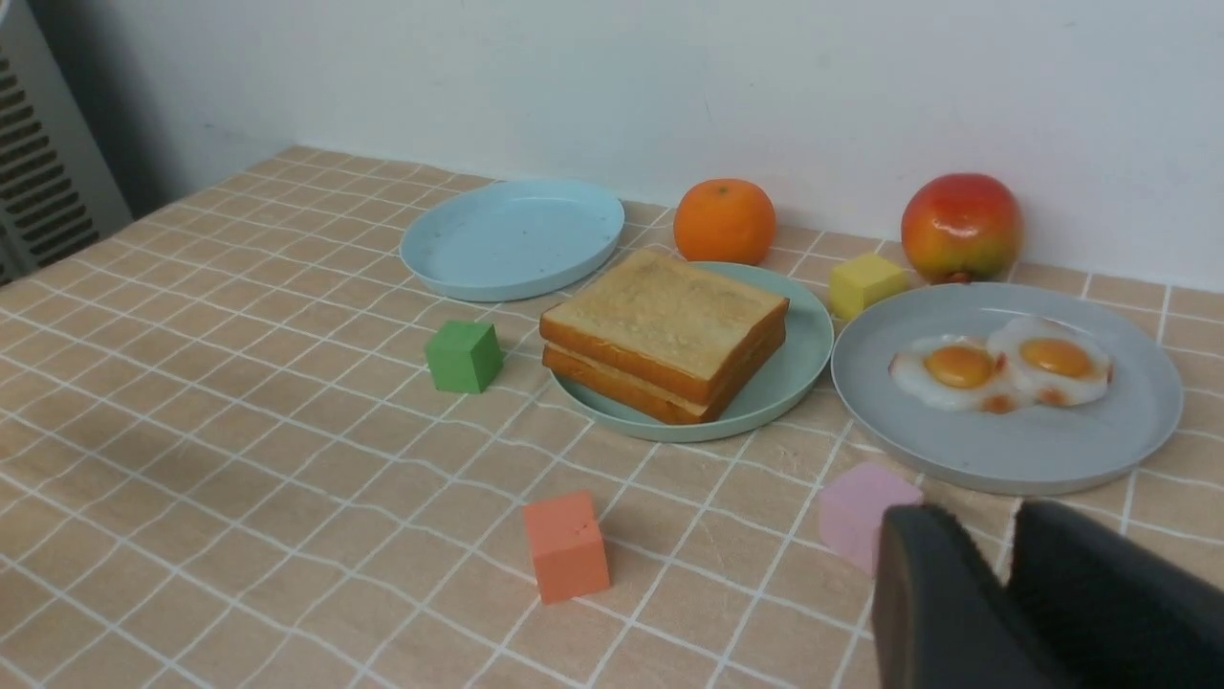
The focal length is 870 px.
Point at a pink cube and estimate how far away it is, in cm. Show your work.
Location: (851, 512)
Opposite edges: (833, 551), (889, 468)
Apparent size = sqrt((889 - 833)^2 + (551 - 468)^2) = 100 px
True size: about 5.0 cm
Depth = focal length * true size / apparent size = 870 * 5.0 / 100 = 43.5 cm
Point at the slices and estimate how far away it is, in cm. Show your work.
Location: (665, 311)
Opposite edges: (568, 300), (756, 371)
Apparent size = sqrt((756 - 568)^2 + (371 - 300)^2) = 201 px
True size: about 12.5 cm
Depth = focal length * true size / apparent size = 870 * 12.5 / 201 = 54.1 cm
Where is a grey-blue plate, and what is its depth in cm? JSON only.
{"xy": [1003, 460], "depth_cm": 46.9}
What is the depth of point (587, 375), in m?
0.54
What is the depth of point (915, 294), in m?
0.58
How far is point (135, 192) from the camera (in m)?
1.23
